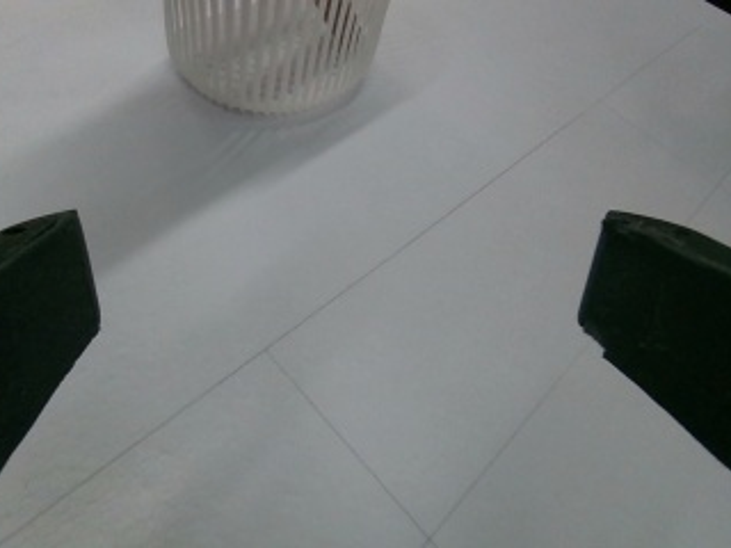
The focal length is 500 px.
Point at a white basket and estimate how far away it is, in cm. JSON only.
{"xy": [272, 55], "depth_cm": 23.9}
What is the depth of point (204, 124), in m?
0.268
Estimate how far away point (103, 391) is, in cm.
18.6
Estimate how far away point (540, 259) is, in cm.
25.9
